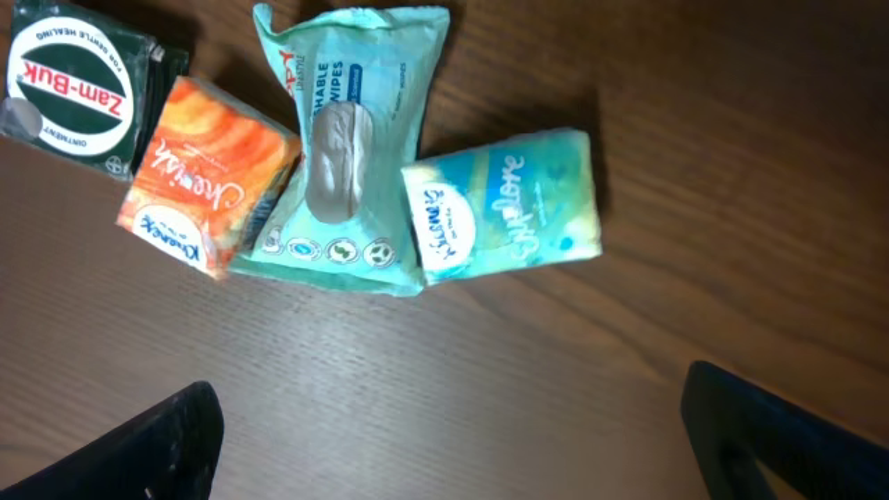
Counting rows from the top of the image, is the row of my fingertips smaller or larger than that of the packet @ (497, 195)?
larger

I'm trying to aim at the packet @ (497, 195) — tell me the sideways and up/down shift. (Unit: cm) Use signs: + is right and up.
[2.2, 1.7]

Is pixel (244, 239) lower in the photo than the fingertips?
no

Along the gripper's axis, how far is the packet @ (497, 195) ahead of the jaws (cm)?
9.6

